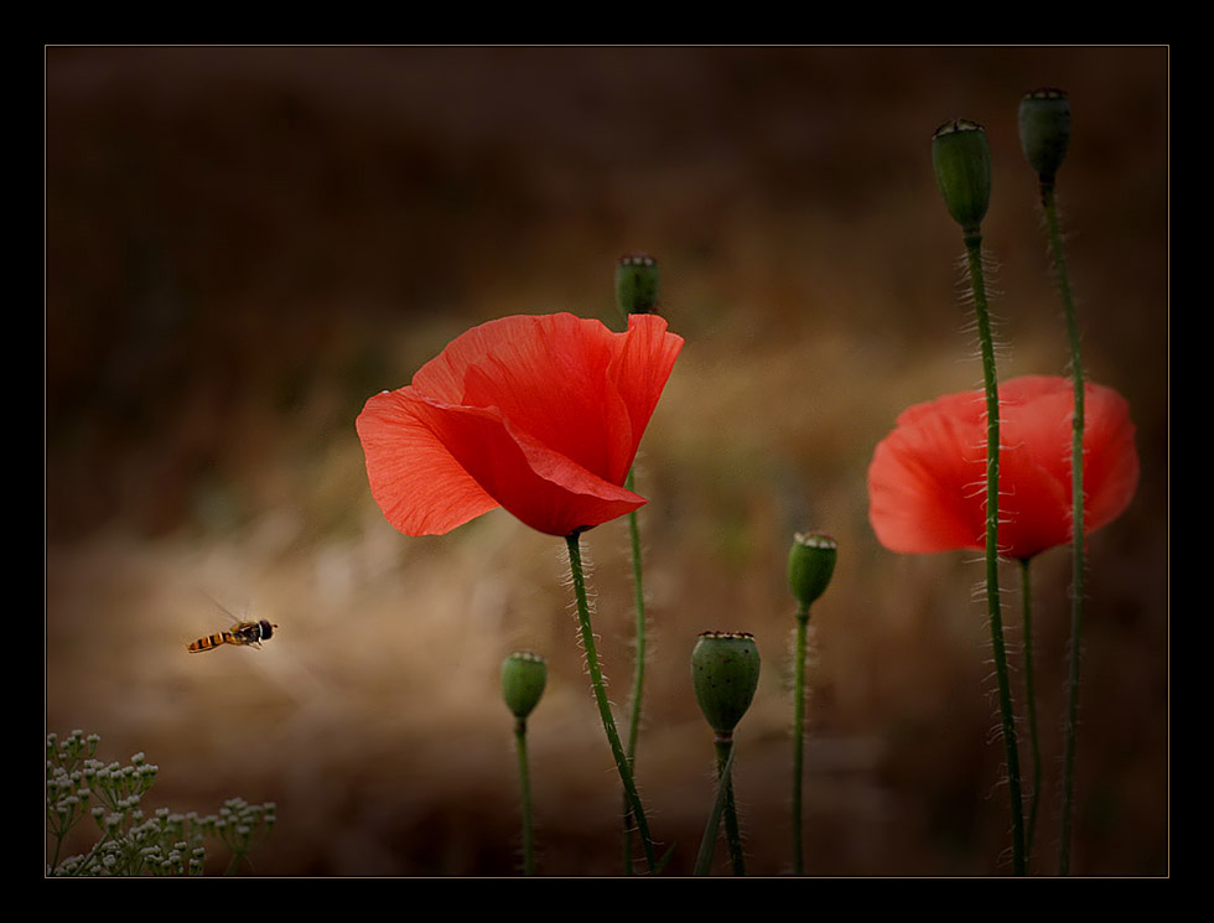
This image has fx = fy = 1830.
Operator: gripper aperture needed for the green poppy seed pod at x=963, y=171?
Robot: around 0.008 metres
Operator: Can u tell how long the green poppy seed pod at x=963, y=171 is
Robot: around 0.017 metres
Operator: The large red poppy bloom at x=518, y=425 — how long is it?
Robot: around 0.049 metres
